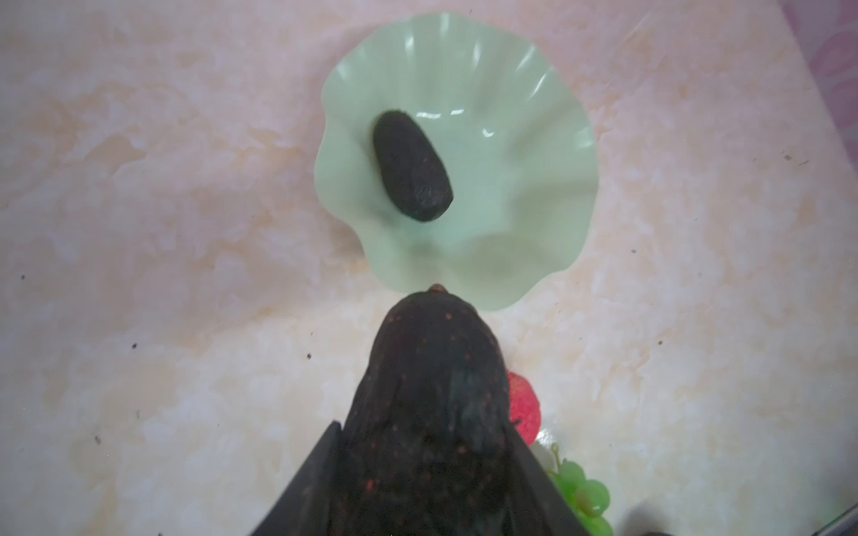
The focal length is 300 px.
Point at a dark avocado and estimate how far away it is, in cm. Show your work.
Position in the image: (415, 179)
Edge pixels: (388, 110), (431, 220)
Span in the image = √((431 − 388)² + (220 − 110)²) = 118 px
Real span ≈ 9.2 cm
Distance = focal length × real span / span in the image = 300 × 9.2 / 118 = 23.4 cm
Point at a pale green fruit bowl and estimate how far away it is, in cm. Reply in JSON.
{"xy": [487, 97], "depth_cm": 28.2}
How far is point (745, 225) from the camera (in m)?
0.353
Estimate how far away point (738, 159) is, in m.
0.370
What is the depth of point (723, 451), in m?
0.296
